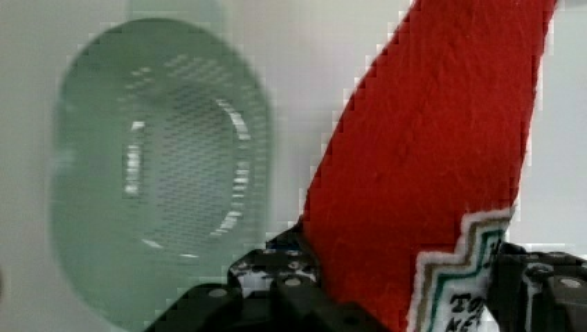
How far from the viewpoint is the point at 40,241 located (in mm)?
395

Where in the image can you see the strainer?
(158, 172)

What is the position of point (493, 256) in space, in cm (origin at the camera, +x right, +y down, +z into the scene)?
(5.6, 2.7, 12.4)

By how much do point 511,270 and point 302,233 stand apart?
6.5 cm

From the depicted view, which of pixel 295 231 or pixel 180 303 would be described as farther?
pixel 295 231

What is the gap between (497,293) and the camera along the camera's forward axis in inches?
5.28

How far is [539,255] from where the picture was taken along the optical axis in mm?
130

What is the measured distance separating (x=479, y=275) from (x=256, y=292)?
64 millimetres

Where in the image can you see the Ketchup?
(429, 172)

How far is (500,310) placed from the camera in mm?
136

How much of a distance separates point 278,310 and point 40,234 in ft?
1.236

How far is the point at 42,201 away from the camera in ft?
1.305

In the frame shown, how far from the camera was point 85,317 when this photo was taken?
38.9 centimetres

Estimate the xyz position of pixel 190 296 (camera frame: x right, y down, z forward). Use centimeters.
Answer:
(-2.6, 3.2, 10.3)

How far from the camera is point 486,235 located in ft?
0.390

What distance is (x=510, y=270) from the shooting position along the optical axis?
0.420ft

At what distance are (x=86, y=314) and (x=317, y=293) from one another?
36.5 cm
